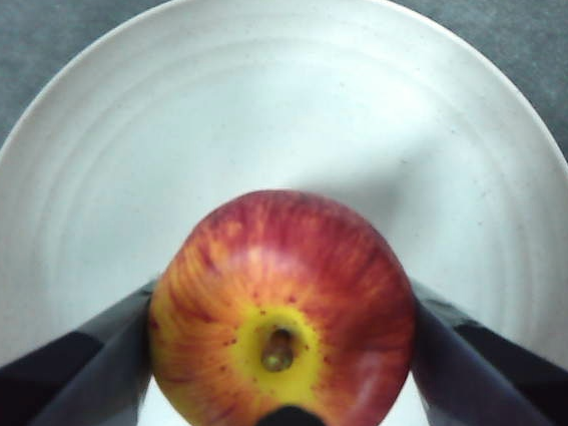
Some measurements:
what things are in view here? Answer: an apple, a white plate, a grey surface and the dark fingers of a gripper.
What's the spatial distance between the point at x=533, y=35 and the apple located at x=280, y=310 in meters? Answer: About 0.152 meters.
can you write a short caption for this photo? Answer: a gripper holds a red and yellow apple over a white plate.
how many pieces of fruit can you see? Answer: there's just one.
